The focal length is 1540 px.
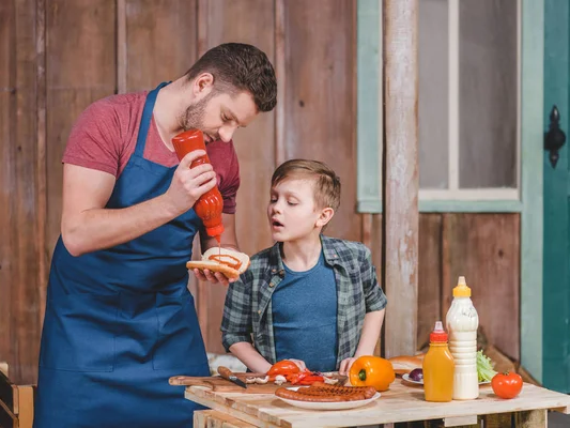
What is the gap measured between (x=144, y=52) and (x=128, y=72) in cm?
14

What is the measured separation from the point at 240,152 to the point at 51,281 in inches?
155

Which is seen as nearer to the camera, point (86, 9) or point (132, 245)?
point (132, 245)

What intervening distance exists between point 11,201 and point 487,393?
16.6 ft

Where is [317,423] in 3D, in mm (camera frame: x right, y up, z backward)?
(77, -502, -3697)

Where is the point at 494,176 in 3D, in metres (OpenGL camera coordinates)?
(1.27, 0.23, -9.29)

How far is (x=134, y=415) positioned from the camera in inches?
191

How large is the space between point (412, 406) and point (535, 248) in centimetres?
527

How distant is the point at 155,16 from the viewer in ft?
28.8

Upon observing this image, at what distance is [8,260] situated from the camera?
29.3ft

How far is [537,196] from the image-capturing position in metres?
9.13

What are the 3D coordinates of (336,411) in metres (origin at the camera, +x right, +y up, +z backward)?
(0.13, -0.49, -3.85)

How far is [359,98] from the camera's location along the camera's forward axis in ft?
29.1

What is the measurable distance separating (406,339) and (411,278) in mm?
241

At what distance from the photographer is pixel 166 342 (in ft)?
16.3

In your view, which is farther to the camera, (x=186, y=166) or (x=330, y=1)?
(x=330, y=1)

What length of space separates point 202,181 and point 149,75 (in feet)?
14.9

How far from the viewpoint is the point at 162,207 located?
170 inches

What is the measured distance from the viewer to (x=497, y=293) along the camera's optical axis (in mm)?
9200

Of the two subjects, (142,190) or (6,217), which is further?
(6,217)

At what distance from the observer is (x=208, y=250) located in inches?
190
